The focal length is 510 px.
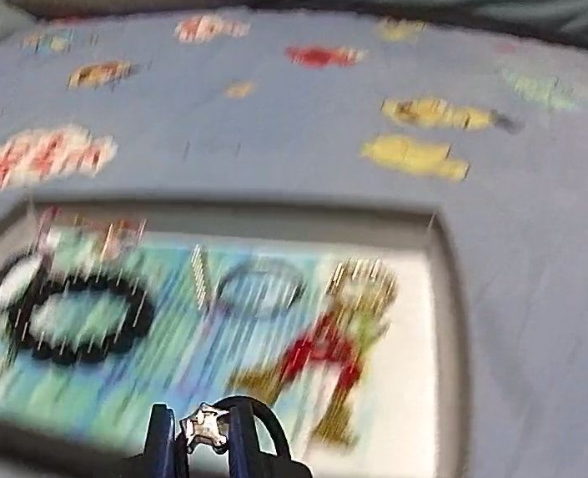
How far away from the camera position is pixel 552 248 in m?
0.33

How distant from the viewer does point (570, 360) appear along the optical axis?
0.801 feet

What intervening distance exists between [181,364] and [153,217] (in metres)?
0.13

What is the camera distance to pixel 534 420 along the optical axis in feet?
0.70

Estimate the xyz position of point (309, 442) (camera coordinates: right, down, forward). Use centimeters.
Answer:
(0.8, 8.5, 20.5)

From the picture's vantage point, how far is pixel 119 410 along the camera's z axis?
21.7 centimetres

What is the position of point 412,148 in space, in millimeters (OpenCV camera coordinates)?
(112, -85, 468)

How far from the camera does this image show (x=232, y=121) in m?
0.53

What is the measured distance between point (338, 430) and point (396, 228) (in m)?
0.14

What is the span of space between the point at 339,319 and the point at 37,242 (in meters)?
0.23

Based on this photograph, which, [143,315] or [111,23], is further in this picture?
[111,23]

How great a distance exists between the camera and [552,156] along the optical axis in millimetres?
473

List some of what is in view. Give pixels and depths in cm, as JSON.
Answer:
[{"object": "grey cardboard tray", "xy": [449, 352], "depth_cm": 23.1}]

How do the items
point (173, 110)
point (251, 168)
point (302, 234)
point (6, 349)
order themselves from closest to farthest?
1. point (6, 349)
2. point (302, 234)
3. point (251, 168)
4. point (173, 110)

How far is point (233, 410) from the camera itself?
0.12 meters

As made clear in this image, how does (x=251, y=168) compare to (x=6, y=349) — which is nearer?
(x=6, y=349)

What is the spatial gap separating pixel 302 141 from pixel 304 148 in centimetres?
1.9

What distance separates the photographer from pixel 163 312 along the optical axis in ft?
0.91
